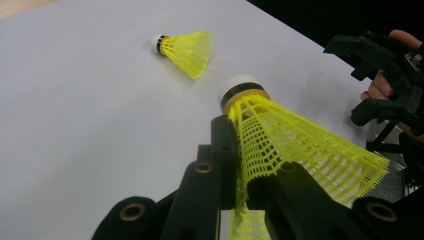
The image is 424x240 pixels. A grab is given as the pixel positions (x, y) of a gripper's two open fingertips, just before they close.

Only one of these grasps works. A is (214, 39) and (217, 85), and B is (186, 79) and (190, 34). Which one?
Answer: B

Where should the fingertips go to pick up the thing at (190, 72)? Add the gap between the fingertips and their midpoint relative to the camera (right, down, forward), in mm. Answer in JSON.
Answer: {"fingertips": [[181, 33], [186, 77]], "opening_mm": 83, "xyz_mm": [-38, -89, 290]}

